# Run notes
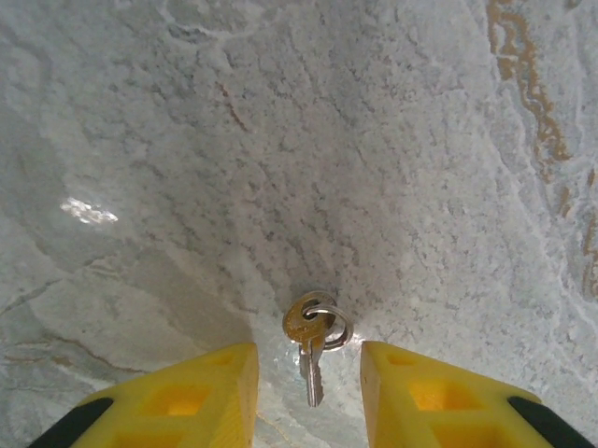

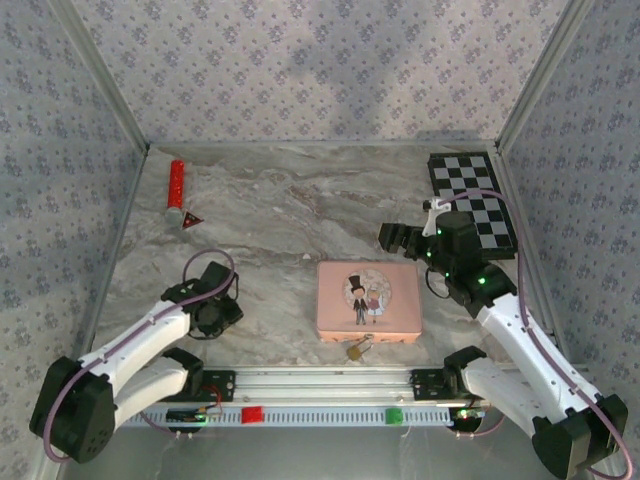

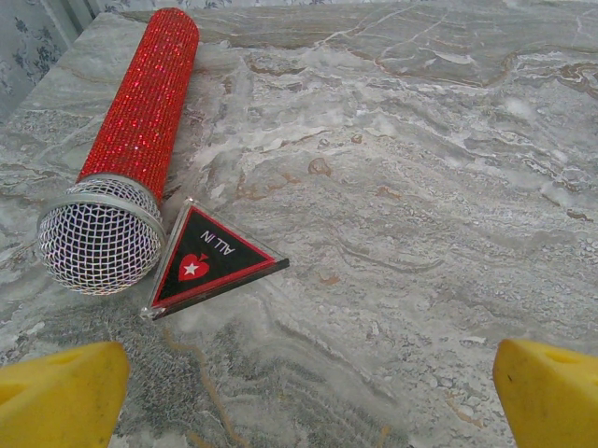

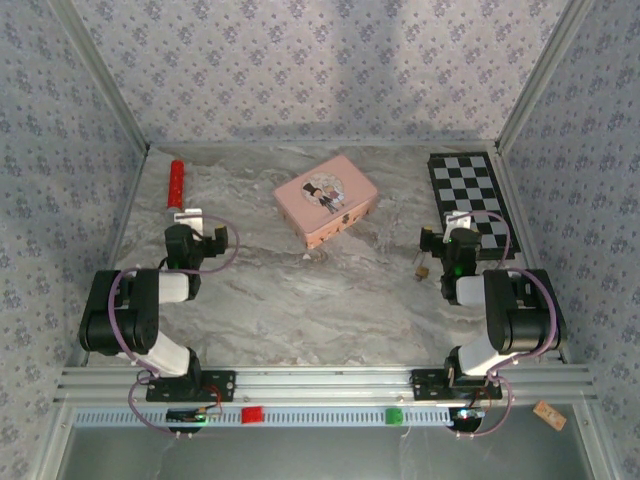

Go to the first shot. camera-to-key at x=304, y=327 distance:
3.7 in.
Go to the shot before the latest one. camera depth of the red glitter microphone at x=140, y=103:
8.1 in.
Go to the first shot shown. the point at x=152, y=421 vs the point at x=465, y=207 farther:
The point at x=465, y=207.
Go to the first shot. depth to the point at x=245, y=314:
3.7 in.
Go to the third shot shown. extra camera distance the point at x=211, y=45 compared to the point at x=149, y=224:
6.1 in.
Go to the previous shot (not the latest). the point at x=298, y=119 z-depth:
9.8 in.
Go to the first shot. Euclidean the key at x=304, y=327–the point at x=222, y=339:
0.8 in.
